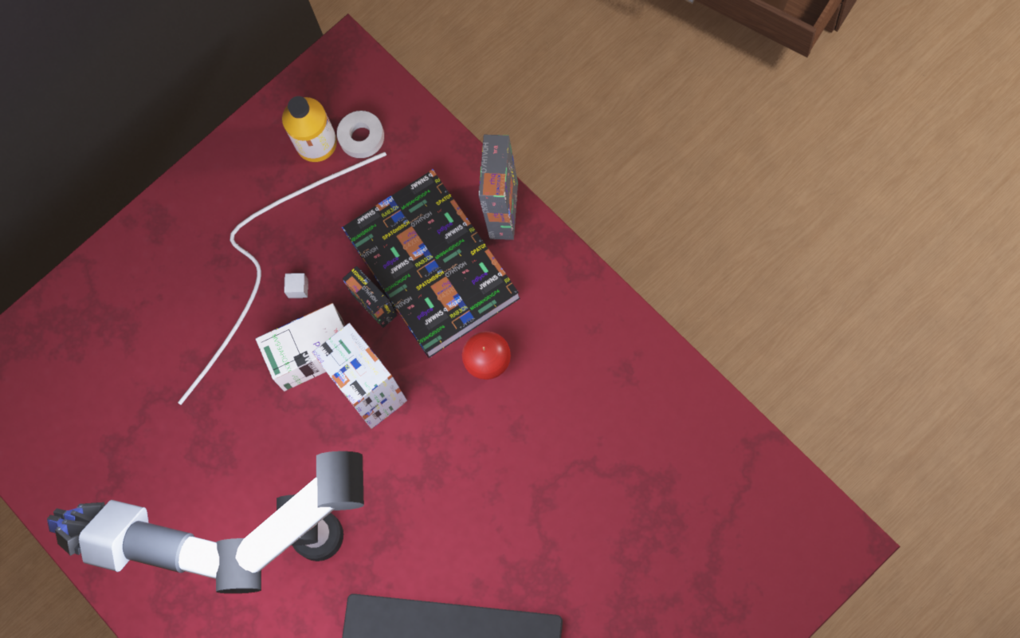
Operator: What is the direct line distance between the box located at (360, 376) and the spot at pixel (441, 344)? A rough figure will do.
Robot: Close to 0.2 metres.
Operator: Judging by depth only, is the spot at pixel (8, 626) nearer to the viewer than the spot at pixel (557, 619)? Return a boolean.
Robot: false
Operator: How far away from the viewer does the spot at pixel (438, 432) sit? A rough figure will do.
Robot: I'd estimate 2.2 metres.
